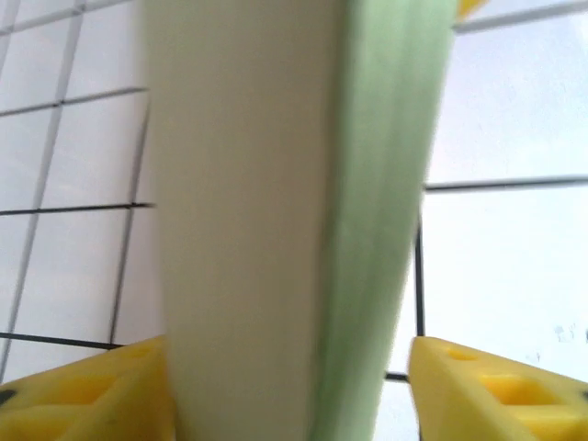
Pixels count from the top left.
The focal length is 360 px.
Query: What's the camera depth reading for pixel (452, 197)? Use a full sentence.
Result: Looking through the camera, pixel (452, 197) is about 197 millimetres away.
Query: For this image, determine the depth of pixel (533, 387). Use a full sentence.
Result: The depth of pixel (533, 387) is 70 millimetres.
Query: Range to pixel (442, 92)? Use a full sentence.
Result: The depth at pixel (442, 92) is 209 millimetres.
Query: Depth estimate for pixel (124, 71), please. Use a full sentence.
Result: From the viewpoint of this photo, pixel (124, 71) is 308 millimetres away.
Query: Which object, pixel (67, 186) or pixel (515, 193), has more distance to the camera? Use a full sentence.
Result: Comparing pixel (67, 186) with pixel (515, 193), the object at greater depth is pixel (67, 186).
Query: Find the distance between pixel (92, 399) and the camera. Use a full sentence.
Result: In this image, the depth of pixel (92, 399) is roughly 73 millimetres.
